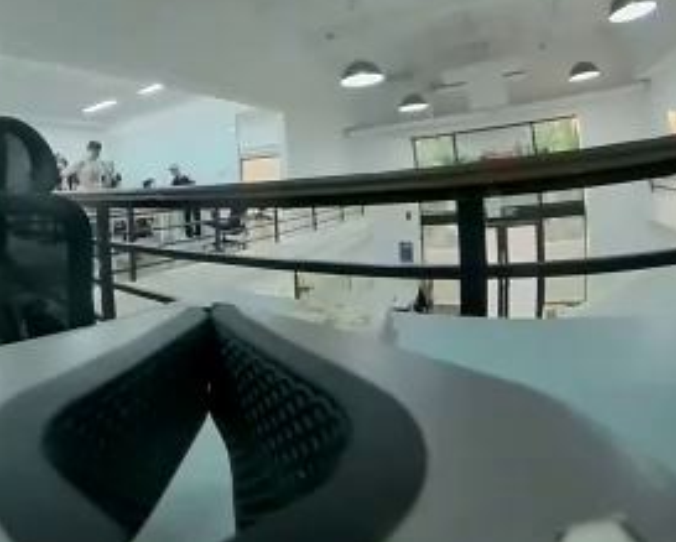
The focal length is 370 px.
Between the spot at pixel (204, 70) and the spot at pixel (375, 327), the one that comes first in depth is the spot at pixel (375, 327).
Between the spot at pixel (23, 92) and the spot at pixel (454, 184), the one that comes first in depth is the spot at pixel (454, 184).
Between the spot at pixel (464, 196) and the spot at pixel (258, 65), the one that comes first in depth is the spot at pixel (464, 196).
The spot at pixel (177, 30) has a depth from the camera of 10.8 ft.
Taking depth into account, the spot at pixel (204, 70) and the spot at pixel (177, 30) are 2.1 ft apart.
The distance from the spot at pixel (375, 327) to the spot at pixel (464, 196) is 1.4 ft.
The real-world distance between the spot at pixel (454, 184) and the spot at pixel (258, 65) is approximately 15.9 ft.
